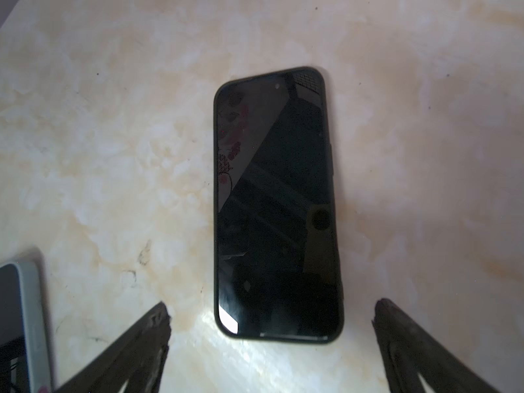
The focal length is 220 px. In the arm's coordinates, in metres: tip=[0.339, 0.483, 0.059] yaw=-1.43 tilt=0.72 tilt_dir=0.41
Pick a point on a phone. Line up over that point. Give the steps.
Phone: at (277, 258)
Spot straight below the gripper: (281, 295)
Offset right in the image ≈ -0.001 m
Offset up in the image ≈ 0.018 m
Image right, in the arm's axes = (cos(yaw), sin(yaw)) = (cos(-1.43), sin(-1.43)) = (0.140, -0.990)
Image up, in the arm's axes = (-sin(yaw), cos(yaw)) = (0.990, 0.140)
Move = offset right * image right + offset up * image up = -0.001 * (0.140, -0.990) + 0.018 * (0.990, 0.140) = (0.018, 0.004) m
New position = tip + move = (0.339, 0.483) + (0.018, 0.004) = (0.357, 0.487) m
Length of the move = sqrt(0.018^2 + 0.004^2) = 0.018 m
Already lined up (within 0.02 m)? 0.018 < 0.02, so yes
